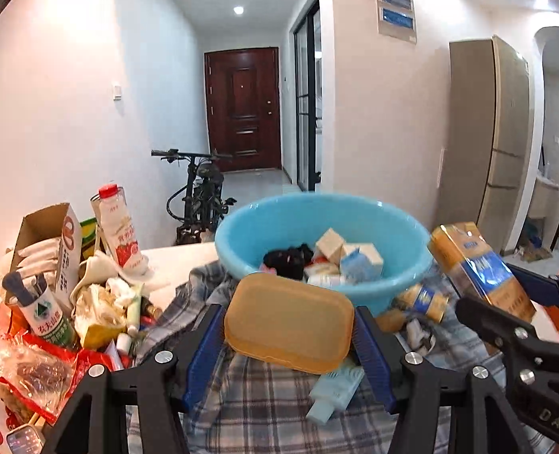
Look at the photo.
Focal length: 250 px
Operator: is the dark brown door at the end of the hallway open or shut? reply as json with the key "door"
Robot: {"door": "shut"}
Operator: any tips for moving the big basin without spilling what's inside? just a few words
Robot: keep it level, support both sides
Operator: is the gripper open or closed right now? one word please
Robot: closed
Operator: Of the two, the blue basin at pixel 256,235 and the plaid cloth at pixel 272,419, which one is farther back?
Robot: Probably the blue basin.
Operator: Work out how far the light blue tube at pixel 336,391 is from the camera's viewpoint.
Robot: 21.2 centimetres or so.
